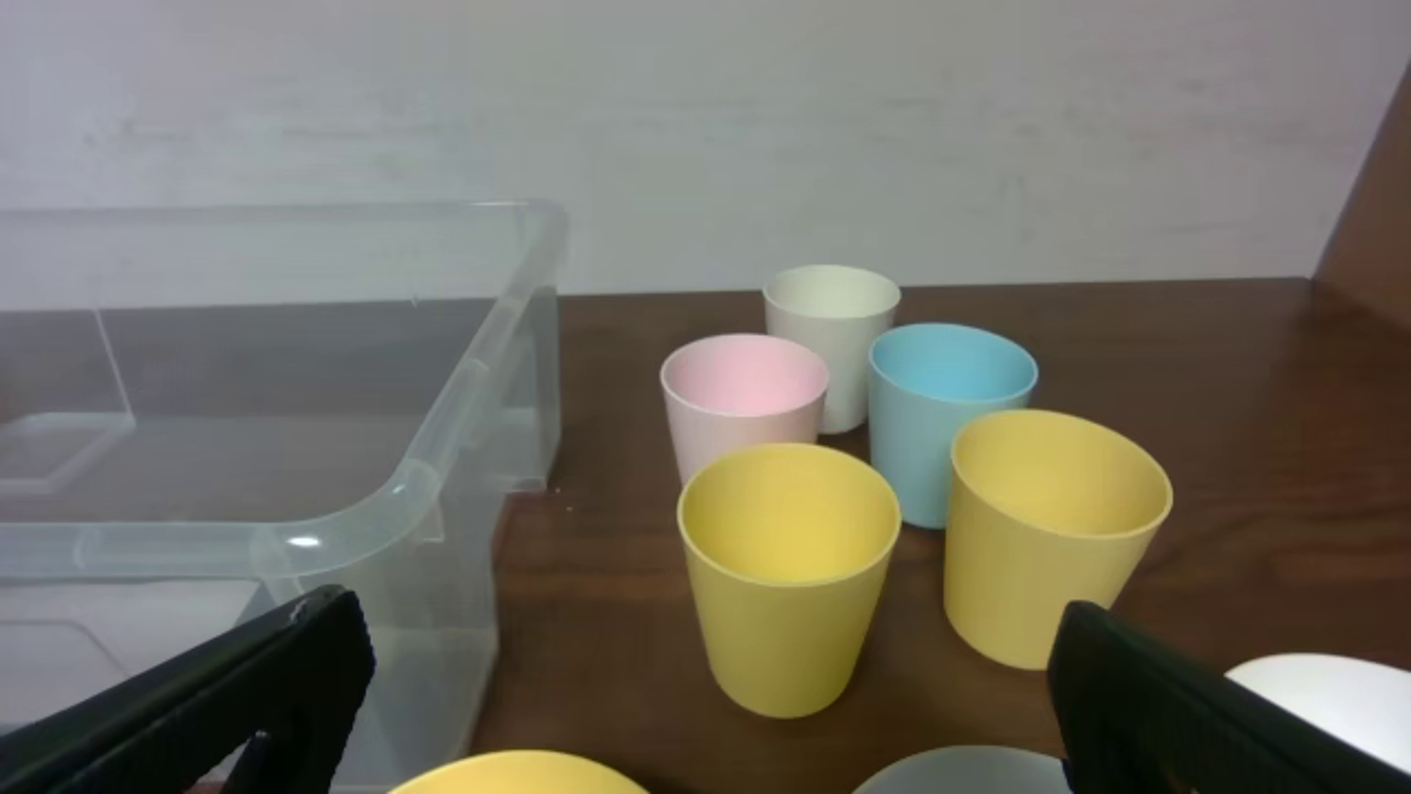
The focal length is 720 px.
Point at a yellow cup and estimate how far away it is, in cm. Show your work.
Location: (785, 510)
Endpoints: (789, 444), (789, 715)
Size in pixels = 715 - 444 = 271 px
Actual size ≈ 10.0 cm
Distance from the camera = focal length * actual size / size in pixels = 720 * 10.0 / 271 = 26.6 cm
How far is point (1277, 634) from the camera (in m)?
0.30
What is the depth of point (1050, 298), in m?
0.59
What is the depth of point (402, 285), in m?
0.39
